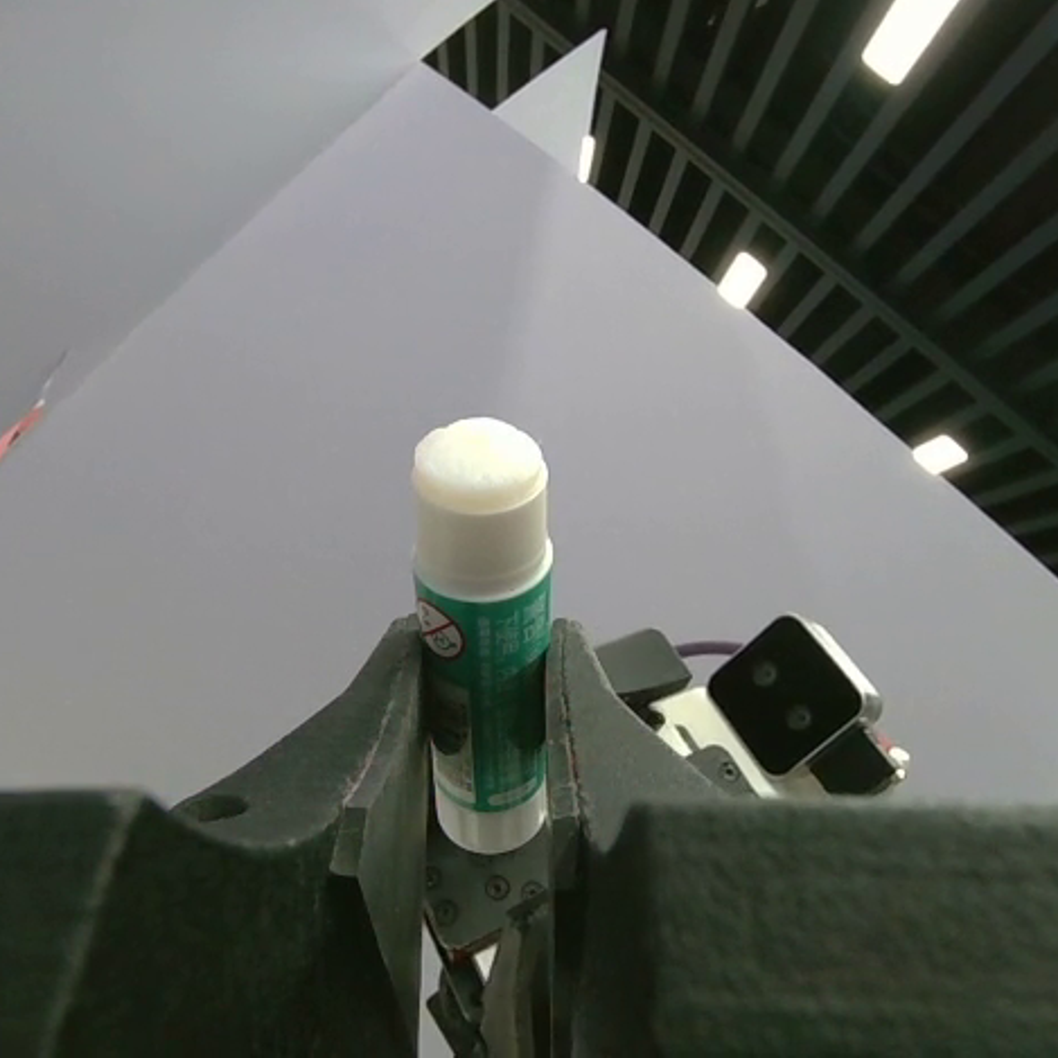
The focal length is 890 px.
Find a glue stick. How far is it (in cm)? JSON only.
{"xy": [483, 544], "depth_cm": 11.7}
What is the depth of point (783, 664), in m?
0.29
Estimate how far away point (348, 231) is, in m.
0.91
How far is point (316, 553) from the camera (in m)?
0.86
